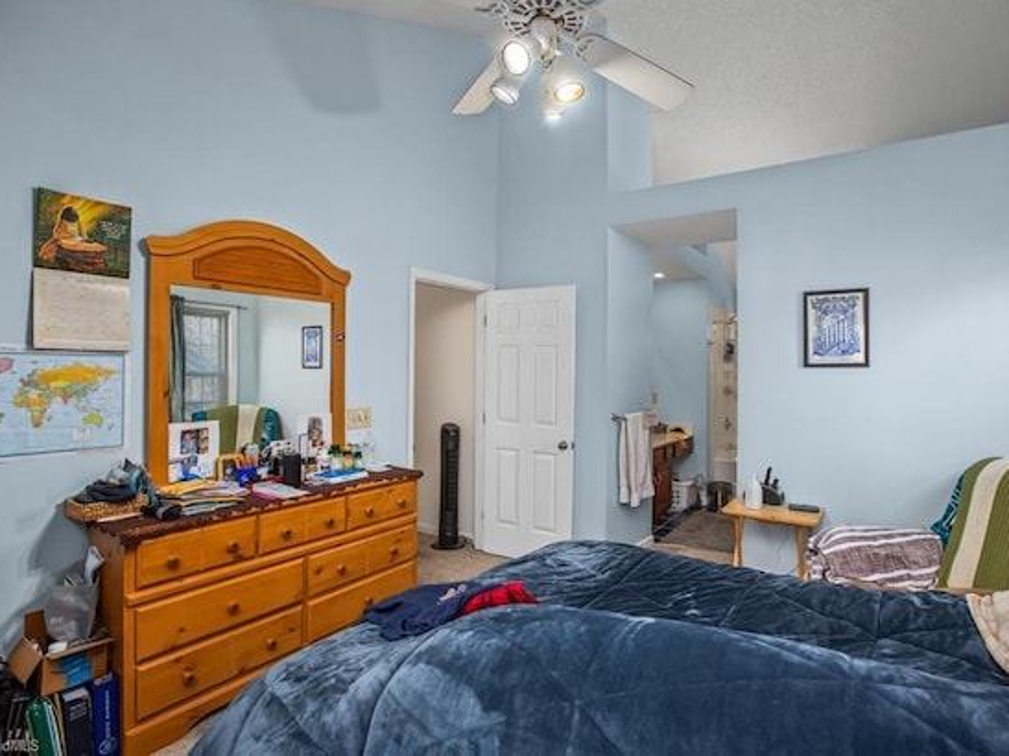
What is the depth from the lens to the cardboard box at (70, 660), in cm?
183.7
